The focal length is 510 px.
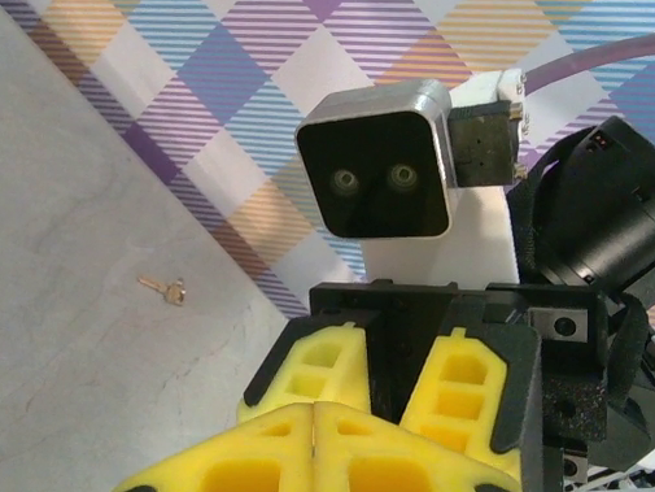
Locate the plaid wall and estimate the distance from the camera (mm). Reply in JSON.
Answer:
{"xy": [201, 82], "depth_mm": 626}

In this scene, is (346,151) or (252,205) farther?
(252,205)

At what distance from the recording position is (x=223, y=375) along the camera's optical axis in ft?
1.605

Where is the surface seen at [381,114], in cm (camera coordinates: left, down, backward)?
(-1.5, -3.5, -13.6)

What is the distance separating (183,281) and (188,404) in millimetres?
137

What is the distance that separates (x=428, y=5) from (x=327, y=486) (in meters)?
0.570

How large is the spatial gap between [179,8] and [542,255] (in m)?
0.553

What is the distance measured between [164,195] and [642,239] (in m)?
0.504

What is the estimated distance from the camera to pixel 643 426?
0.763 ft

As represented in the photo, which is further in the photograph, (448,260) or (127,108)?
(127,108)

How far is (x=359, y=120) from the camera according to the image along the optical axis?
0.139 meters

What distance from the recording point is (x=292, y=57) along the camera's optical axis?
1.944ft

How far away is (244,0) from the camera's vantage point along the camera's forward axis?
0.580m

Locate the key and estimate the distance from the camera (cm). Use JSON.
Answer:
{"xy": [161, 291], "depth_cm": 49.1}

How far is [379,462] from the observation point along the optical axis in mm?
71

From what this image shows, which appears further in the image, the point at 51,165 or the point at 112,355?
the point at 51,165

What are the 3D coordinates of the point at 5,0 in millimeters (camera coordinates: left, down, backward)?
(419, -320, -638)

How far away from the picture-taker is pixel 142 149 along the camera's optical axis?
0.675m

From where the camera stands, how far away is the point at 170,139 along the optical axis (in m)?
0.662
